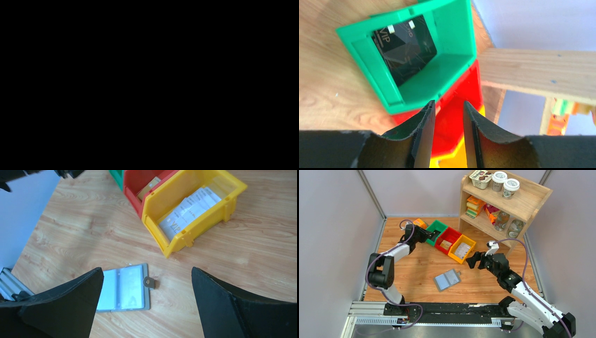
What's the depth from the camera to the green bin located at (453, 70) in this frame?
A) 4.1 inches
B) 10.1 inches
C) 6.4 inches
B
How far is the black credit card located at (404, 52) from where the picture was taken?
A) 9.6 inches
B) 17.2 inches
A
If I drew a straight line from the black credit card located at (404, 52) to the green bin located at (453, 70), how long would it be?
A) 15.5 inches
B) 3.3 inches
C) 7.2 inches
B
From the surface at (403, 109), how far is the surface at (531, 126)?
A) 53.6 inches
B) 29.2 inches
B
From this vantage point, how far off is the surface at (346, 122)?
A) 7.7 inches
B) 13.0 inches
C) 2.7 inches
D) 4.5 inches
A
